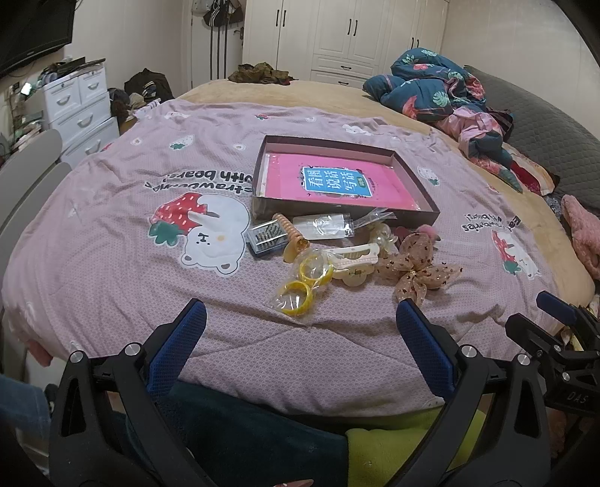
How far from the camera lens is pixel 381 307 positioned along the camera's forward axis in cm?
24.3

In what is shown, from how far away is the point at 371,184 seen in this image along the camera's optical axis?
1.403 ft

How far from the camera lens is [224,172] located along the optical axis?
1.270 feet

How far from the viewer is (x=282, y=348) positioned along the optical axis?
205 mm

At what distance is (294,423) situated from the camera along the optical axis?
0.174m

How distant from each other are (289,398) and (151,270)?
211 mm

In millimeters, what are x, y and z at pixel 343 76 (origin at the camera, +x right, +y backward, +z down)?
(520, -2216, -1921)

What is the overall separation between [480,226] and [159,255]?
57.6 centimetres

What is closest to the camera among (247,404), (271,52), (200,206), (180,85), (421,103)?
(247,404)

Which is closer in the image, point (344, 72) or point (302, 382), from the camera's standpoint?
point (302, 382)

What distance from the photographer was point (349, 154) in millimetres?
494

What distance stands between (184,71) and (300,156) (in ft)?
11.185

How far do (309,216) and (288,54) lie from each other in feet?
8.734

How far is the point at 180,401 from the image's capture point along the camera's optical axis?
0.147 metres

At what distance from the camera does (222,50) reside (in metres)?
2.274

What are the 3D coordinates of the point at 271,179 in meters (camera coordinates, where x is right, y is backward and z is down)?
(-0.051, -0.404, -0.107)

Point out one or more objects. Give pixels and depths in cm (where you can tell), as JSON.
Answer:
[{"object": "shallow brown box", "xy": [400, 216]}, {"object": "brown dotted bow", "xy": [416, 268], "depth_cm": 26.6}, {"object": "crumpled floral quilt", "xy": [446, 93], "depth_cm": 88.0}, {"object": "small blue case", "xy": [264, 238], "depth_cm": 27.3}, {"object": "clear packet", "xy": [322, 226]}, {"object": "orange spiral tie", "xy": [290, 232]}]

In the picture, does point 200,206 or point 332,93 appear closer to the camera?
point 200,206
